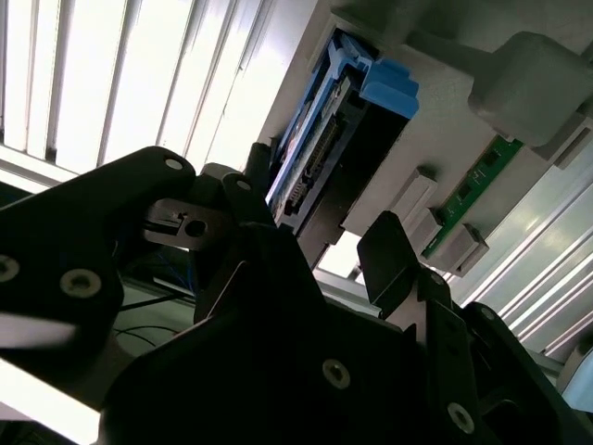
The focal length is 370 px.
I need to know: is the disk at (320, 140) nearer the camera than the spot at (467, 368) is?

No

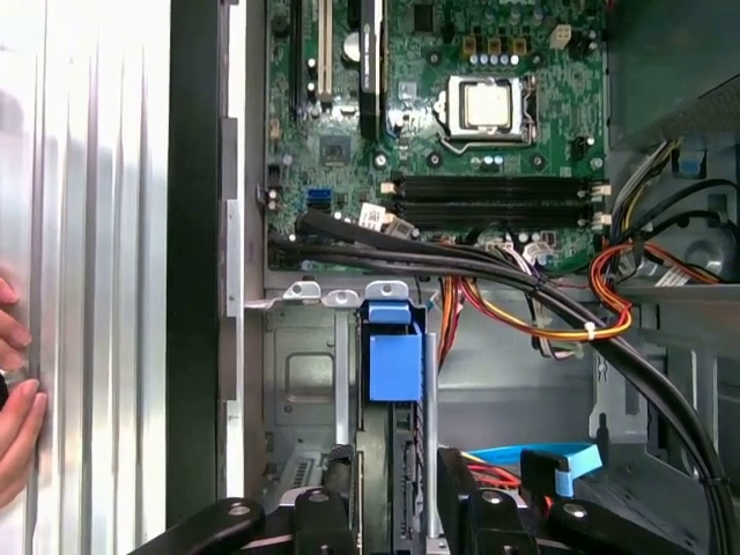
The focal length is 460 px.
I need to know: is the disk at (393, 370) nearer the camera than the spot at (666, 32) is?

Yes

